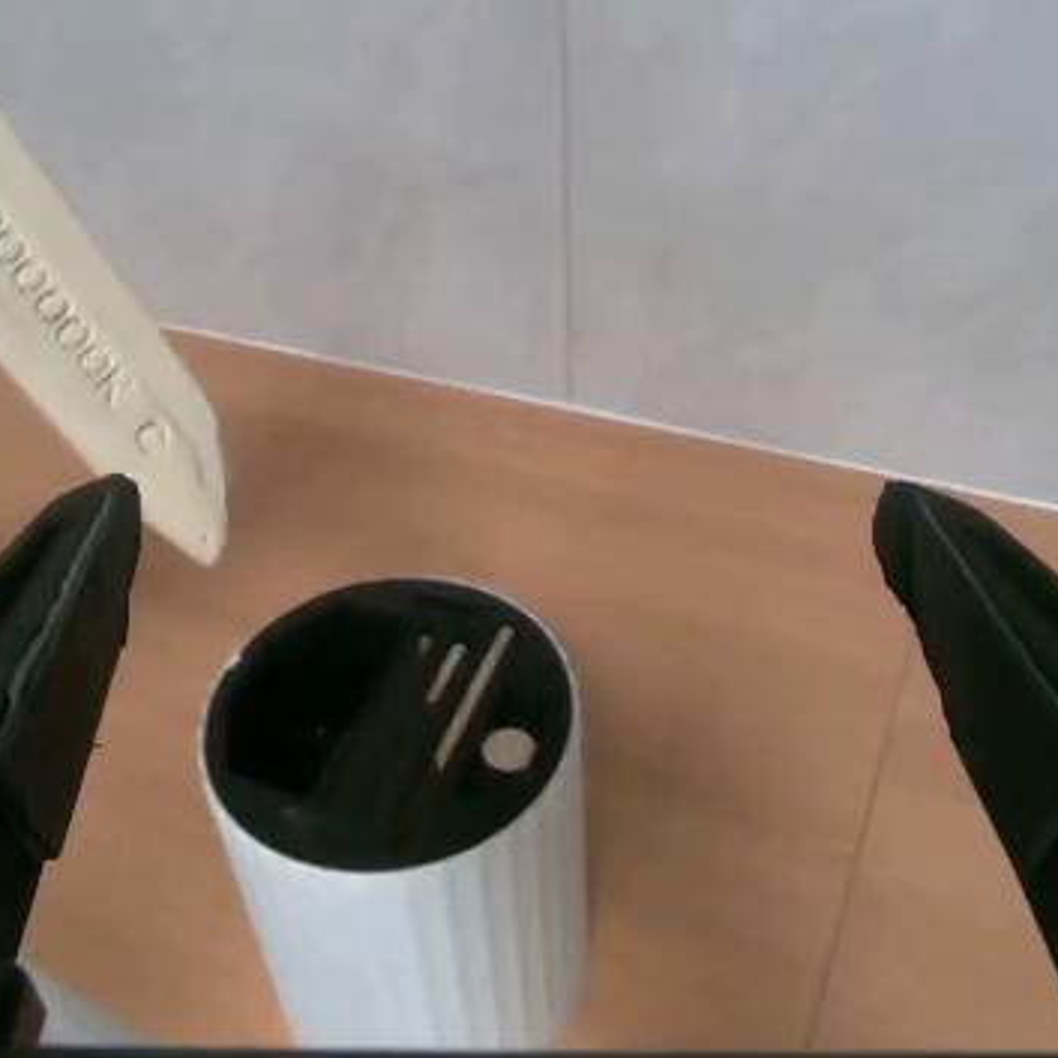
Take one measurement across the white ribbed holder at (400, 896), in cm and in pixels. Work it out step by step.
Real size ≈ 13.5 cm
Edges: (263, 945), (582, 832)
Size in the image = √((582 - 263)² + (945 - 832)²) = 338 px
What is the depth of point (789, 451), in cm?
77.2
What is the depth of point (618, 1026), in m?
0.456
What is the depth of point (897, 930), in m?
0.477
